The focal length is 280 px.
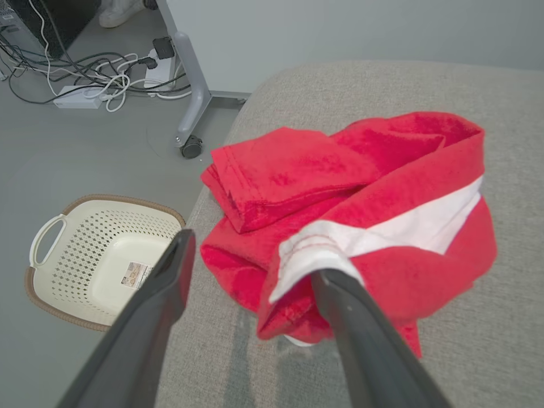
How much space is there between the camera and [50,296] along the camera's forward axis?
0.467 metres

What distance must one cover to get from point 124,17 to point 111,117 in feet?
2.080

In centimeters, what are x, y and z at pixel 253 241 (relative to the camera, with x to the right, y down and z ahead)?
(-1.2, 2.3, 16.8)

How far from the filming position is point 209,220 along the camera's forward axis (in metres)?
0.247

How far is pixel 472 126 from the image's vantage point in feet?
0.561

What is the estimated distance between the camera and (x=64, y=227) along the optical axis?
0.506 m

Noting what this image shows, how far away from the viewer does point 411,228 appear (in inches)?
5.71

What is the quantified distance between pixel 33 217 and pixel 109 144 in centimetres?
27.9

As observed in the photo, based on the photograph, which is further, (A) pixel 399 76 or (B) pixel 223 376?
(A) pixel 399 76

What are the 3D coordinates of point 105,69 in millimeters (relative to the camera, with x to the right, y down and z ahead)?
(-604, -486, 947)

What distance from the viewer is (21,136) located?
33.60 inches

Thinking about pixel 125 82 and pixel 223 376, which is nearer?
pixel 223 376

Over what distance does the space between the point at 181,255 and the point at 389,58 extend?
1.965ft

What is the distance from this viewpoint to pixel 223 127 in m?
0.738

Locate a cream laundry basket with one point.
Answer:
(120, 202)

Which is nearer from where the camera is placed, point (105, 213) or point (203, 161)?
point (105, 213)

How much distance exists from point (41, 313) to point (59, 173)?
39.0cm

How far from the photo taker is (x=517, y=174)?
216 millimetres

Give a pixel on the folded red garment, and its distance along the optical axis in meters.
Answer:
(347,186), 0.166 meters
